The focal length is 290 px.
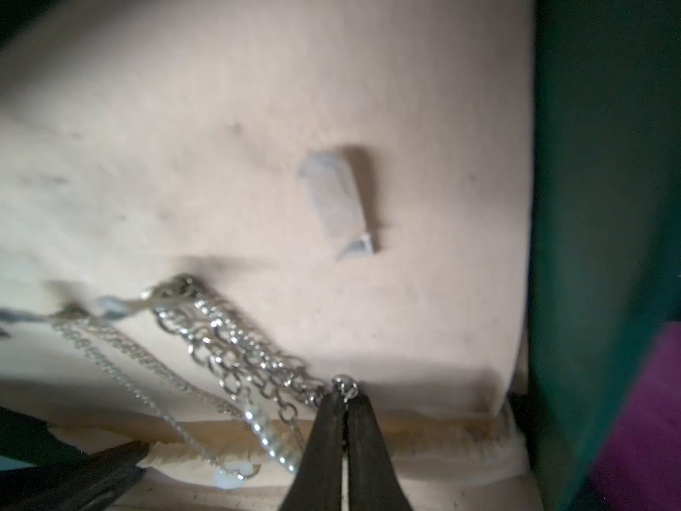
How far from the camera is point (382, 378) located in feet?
0.27

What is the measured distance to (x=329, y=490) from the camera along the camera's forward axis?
0.202 feet

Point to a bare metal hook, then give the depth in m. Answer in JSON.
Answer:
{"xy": [337, 203], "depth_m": 0.051}

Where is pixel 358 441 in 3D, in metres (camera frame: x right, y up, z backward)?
(0.004, -0.043, -0.072)

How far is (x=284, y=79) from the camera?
0.04 m

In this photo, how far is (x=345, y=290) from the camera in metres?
0.06

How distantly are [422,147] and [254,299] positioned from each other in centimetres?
4.8

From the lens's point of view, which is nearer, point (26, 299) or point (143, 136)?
point (143, 136)

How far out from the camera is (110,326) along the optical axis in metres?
0.08

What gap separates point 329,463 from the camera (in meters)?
0.07

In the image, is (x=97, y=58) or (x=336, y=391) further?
(x=336, y=391)

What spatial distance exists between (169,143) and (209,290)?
3.3cm

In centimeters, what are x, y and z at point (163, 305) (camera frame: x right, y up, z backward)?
(-4.4, -1.1, -7.0)

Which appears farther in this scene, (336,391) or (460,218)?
(336,391)

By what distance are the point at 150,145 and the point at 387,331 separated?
2.37 inches

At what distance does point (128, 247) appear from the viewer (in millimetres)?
61

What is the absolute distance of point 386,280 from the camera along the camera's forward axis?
0.06 metres

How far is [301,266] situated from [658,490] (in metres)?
0.14
